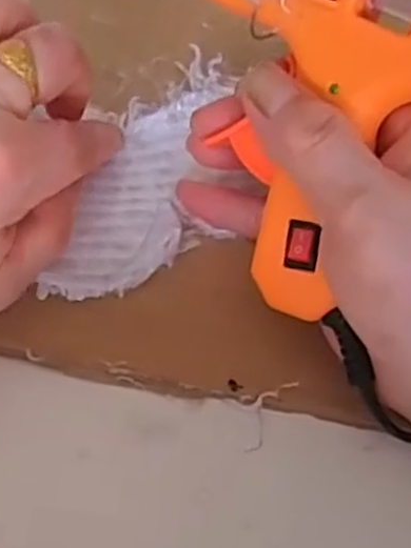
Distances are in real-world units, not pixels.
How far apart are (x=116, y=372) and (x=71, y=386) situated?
1.7 cm

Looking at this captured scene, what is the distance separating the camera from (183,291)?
0.285m

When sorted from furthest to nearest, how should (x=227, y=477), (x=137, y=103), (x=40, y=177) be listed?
(x=137, y=103) → (x=227, y=477) → (x=40, y=177)

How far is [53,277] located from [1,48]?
8.1cm

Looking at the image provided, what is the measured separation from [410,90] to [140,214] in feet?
0.365

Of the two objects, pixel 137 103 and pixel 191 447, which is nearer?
pixel 191 447

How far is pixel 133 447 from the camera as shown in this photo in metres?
0.272

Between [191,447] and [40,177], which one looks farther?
[191,447]

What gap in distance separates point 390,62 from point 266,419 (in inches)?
4.89

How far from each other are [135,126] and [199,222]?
47 mm

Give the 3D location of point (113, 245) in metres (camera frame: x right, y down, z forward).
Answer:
(-0.034, -0.010, 0.291)

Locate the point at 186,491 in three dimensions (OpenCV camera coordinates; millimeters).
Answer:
(-7, 76, 267)

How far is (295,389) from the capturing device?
27.5 cm

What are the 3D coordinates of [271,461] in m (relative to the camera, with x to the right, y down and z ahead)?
(0.023, 0.066, 0.270)

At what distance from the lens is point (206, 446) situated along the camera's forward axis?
0.271 metres

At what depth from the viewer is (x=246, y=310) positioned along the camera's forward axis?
28.2 centimetres

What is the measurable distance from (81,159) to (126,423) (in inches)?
3.66

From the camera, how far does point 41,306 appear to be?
284 millimetres

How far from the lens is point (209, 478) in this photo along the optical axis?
0.880 ft

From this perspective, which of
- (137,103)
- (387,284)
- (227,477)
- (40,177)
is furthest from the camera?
(137,103)

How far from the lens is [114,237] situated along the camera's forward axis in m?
0.293

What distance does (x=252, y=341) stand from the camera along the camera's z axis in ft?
0.915

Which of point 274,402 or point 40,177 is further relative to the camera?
point 274,402
